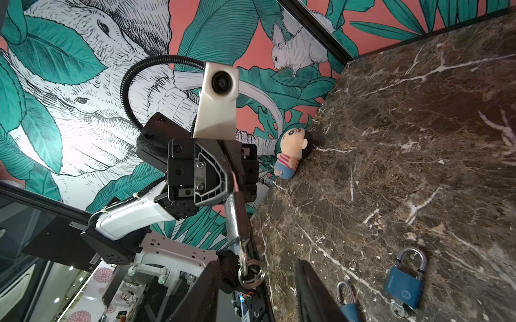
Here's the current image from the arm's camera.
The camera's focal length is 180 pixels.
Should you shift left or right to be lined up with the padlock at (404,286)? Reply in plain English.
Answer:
Right!
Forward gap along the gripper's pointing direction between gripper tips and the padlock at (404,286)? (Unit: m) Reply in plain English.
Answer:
About 0.089 meters, forward only.
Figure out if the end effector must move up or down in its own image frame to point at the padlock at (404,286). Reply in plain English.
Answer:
It has to go down to point at the padlock at (404,286).
